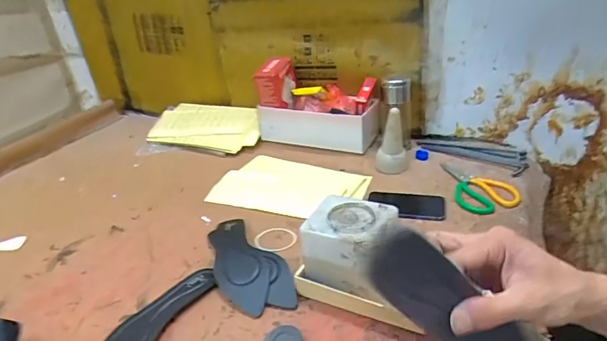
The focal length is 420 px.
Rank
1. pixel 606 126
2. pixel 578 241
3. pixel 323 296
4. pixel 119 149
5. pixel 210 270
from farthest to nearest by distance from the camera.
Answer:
1. pixel 119 149
2. pixel 578 241
3. pixel 606 126
4. pixel 210 270
5. pixel 323 296

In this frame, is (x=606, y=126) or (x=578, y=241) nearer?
(x=606, y=126)

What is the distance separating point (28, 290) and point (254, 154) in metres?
0.559

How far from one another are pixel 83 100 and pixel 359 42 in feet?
2.863

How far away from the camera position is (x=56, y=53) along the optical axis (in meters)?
1.182

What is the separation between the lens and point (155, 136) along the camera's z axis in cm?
118.8

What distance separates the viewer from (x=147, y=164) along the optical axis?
1.097 meters

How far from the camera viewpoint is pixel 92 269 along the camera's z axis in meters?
0.743

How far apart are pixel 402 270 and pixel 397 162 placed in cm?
65.3

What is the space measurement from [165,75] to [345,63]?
60.5cm

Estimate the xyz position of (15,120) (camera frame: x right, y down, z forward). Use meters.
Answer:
(-0.789, -0.138, 1.153)

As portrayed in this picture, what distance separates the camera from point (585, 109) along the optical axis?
0.903m

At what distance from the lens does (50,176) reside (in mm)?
1025

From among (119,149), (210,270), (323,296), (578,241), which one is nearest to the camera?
(323,296)

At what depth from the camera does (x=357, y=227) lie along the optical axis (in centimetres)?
58.0

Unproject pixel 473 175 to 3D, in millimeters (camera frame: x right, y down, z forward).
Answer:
(359, 10, 886)

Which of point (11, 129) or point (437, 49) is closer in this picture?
point (437, 49)

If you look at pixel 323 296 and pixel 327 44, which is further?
pixel 327 44

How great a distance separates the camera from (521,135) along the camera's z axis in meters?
0.975

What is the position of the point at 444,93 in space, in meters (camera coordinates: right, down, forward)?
(0.339, -0.185, 1.010)

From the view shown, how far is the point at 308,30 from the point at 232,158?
0.379m

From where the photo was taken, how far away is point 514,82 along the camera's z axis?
94.5 cm

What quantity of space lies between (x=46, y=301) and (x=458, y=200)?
74.1 cm
